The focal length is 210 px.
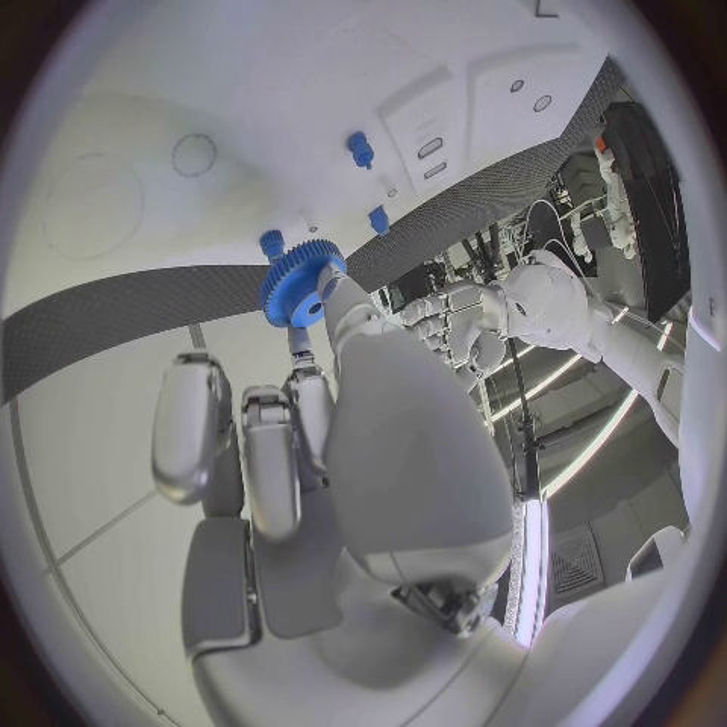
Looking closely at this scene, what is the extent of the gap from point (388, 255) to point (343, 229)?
8.44 inches

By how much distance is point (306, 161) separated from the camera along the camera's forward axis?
0.374 ft

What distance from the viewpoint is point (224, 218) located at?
12.1 cm

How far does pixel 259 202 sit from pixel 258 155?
0.129 ft

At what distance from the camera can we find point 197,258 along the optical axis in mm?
139

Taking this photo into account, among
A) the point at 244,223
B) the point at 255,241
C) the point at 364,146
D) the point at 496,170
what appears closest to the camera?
the point at 364,146

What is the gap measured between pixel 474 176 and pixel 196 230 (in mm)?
331

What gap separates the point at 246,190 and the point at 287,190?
0.108 feet

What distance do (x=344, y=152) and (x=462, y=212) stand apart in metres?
0.331

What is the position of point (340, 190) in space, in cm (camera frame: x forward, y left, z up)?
(16.1, 1.6, 12.6)

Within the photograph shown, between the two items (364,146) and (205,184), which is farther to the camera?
(364,146)

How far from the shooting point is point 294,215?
16.6cm

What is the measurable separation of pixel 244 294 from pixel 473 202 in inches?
16.29

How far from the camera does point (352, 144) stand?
0.113 metres

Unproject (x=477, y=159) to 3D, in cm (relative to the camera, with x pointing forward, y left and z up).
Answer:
(16.8, -13.9, 18.9)

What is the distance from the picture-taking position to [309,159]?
0.114 metres

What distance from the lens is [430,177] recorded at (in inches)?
7.04

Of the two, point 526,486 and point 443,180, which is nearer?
point 443,180

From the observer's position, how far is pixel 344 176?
5.75 inches

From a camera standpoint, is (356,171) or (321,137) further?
(356,171)

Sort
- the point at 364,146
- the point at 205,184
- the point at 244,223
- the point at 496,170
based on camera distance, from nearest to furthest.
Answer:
the point at 205,184
the point at 364,146
the point at 244,223
the point at 496,170

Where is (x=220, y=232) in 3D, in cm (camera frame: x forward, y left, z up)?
(13.1, 11.0, 8.5)

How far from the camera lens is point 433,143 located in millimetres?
128
